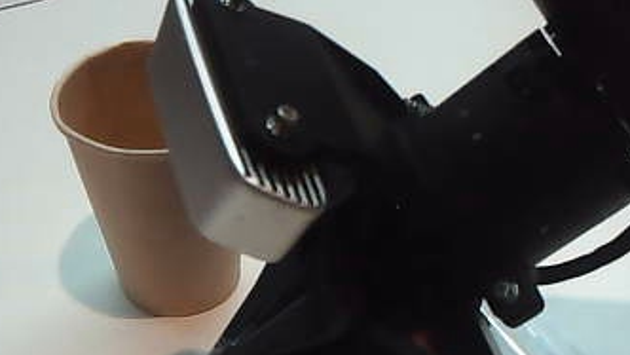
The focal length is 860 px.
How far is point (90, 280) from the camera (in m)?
0.375
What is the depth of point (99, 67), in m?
0.328
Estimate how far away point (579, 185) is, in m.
0.231
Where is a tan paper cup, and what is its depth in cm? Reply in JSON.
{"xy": [137, 186], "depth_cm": 30.2}
